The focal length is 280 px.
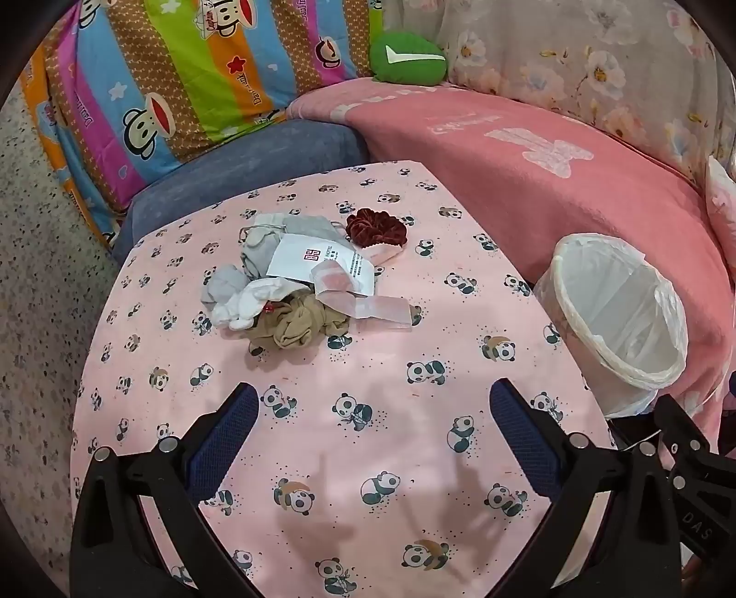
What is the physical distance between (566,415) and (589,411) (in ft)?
0.094

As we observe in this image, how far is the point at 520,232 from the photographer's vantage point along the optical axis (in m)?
0.476

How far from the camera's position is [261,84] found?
0.723 metres

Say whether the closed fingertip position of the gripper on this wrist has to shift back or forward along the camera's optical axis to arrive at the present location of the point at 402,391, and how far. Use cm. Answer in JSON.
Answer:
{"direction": "forward", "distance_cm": 10.4}

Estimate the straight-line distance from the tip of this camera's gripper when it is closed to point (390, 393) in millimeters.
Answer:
114

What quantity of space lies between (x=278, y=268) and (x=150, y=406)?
0.223 m

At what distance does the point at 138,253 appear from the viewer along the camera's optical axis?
436mm

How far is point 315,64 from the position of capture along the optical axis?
787 millimetres

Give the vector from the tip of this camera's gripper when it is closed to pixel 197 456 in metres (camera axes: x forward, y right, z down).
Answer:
(-0.070, -0.051, 0.010)

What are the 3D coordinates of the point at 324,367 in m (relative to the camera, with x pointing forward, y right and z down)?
(0.255, -0.047, 0.061)

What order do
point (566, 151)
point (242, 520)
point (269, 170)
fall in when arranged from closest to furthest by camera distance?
1. point (242, 520)
2. point (566, 151)
3. point (269, 170)

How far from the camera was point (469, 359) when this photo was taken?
247 millimetres

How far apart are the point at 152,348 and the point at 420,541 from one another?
14.31 inches

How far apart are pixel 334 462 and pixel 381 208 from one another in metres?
0.342

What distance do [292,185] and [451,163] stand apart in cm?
32.2

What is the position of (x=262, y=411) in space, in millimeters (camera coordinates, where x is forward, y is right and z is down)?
(229, -102, 100)

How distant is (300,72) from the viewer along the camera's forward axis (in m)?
0.780

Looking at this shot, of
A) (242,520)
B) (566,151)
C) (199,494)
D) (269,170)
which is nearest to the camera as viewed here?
(199,494)

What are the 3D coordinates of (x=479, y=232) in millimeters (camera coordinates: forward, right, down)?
(359, 142, -93)

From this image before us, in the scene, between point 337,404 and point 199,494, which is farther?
point 337,404

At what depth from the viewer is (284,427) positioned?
219 millimetres

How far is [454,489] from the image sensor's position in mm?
177

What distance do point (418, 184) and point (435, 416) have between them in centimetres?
37.8

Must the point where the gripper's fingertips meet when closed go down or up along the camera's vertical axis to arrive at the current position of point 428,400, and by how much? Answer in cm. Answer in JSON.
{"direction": "down", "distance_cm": 4.9}

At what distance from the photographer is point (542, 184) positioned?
39.6cm

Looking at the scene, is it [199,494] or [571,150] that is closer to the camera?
[199,494]

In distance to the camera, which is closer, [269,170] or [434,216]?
[434,216]
